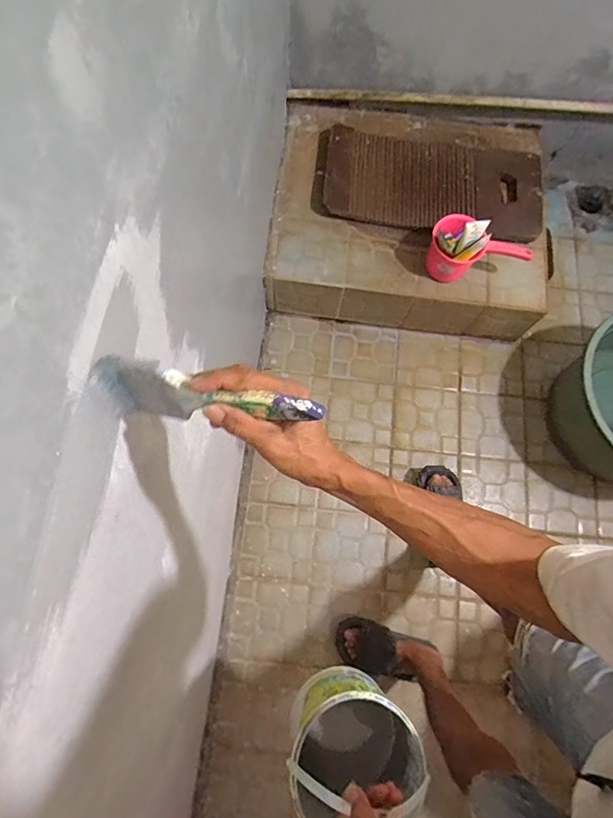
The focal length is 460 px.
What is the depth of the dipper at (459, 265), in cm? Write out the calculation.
Endpoints: (427, 274), (528, 247)
Physical size ≈ 28.1 cm
Size in pixels = √((528 − 427)² + (274 − 247)²) = 105 px
Distance from the camera = focal length × physical size / size in pixels = 460 × 28.1 / 105 = 123.1 cm
